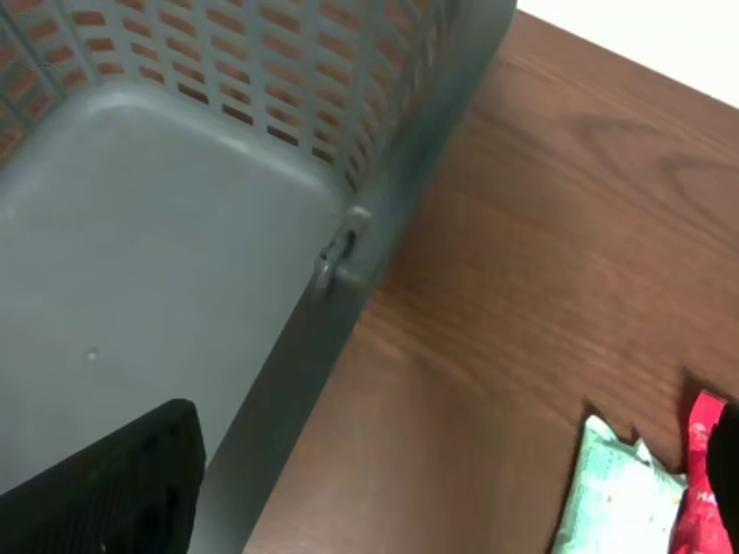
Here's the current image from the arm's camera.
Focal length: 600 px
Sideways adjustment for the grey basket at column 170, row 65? Left by 20.2 centimeters.
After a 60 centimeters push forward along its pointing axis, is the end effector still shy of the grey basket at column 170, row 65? No.
